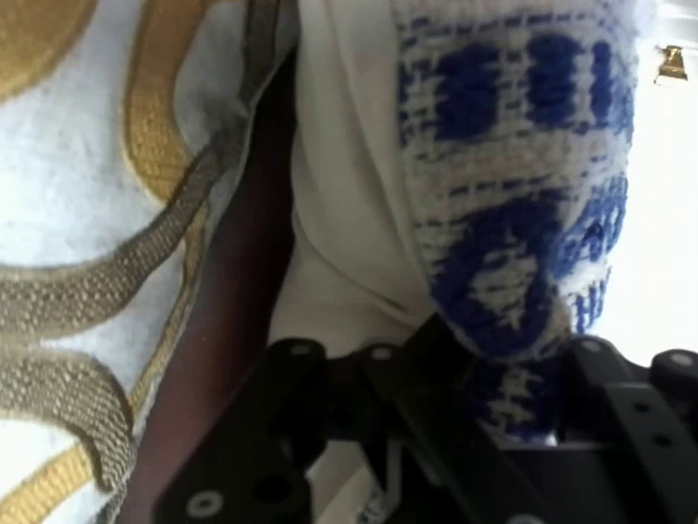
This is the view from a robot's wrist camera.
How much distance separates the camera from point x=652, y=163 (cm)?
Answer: 99.2
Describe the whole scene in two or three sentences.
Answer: A black gripper at the bottom of the view is up against bunched white cloth and a knitted blue and white fabric. On the left is a pale fabric item with curving gold and grey-brown bands, next to a dark reddish-brown surface. The right side is bright white, with a small gold-coloured piece near the top corner.
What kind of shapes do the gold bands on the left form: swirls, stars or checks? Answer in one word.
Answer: Swirls
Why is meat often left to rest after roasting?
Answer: So it keeps more of its juices
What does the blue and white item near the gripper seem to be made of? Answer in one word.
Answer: Yarn
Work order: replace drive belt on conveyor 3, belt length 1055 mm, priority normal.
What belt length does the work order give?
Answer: 1055 mm
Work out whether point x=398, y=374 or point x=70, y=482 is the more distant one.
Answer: point x=70, y=482
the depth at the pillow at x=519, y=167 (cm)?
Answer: 10.6
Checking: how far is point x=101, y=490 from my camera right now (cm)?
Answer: 18.1
